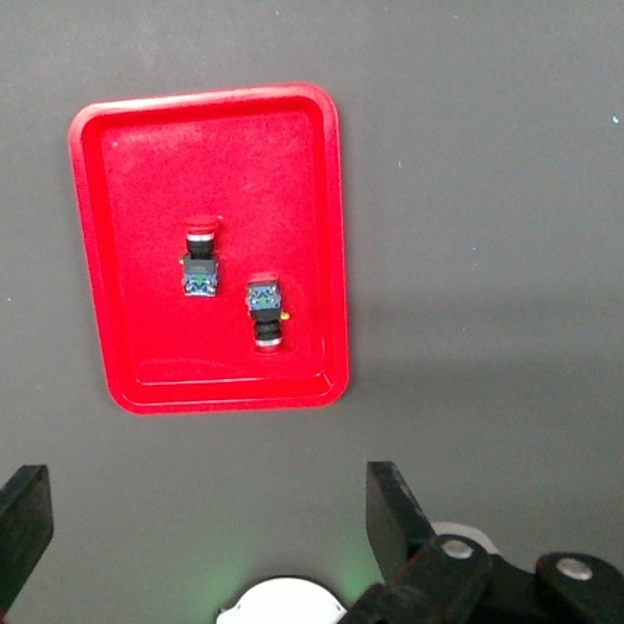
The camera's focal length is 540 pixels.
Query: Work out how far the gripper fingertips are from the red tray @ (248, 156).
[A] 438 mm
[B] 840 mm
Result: [A] 438 mm
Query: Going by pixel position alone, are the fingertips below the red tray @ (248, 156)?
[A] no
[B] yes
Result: [B] yes
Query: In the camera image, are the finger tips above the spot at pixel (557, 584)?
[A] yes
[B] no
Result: [A] yes
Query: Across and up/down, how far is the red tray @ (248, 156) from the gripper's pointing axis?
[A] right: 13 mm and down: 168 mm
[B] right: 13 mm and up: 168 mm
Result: [B] right: 13 mm and up: 168 mm
